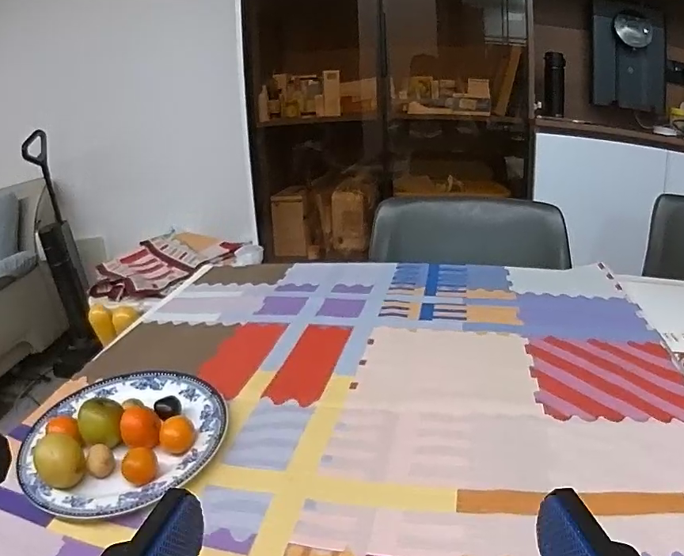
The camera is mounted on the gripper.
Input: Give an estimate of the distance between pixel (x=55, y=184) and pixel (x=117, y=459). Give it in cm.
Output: Straight line: 210.4 cm.
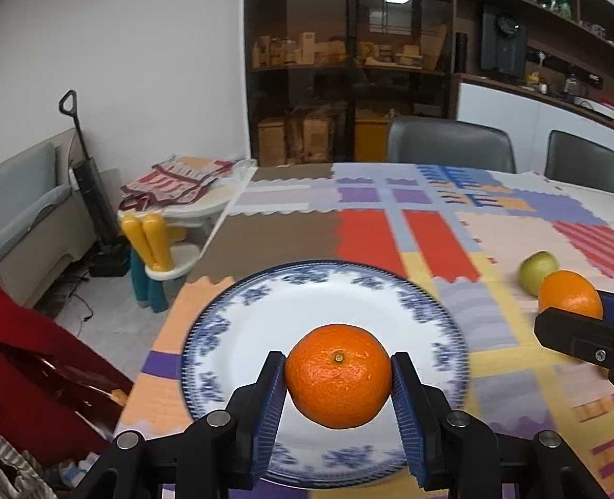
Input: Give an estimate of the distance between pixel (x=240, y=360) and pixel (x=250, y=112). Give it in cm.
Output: Straight line: 120.0 cm.
